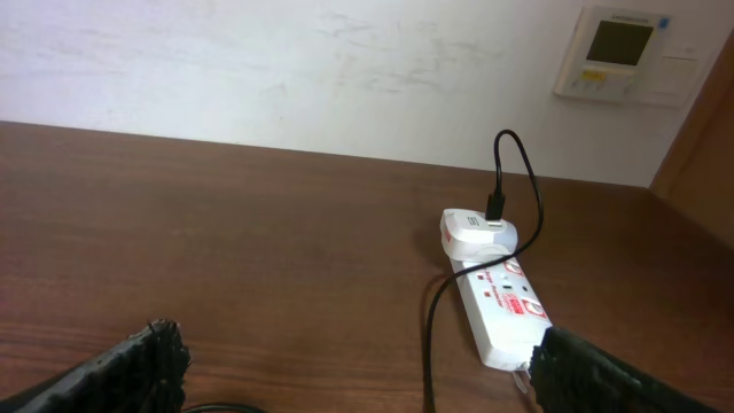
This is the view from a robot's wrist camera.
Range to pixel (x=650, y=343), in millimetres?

333 mm.

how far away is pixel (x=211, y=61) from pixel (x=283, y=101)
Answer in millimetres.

116 mm.

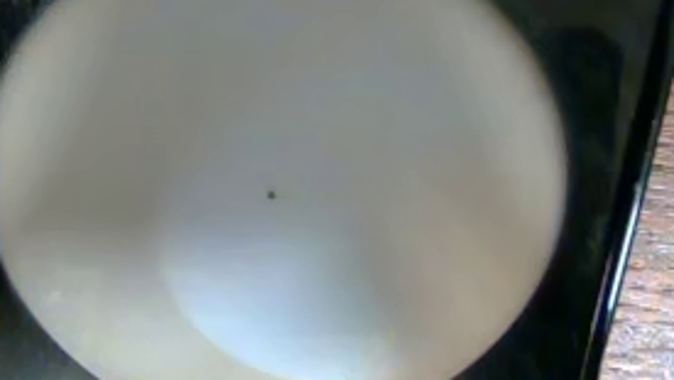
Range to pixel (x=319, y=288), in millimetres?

81 mm.

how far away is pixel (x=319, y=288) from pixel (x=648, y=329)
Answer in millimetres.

41 mm.

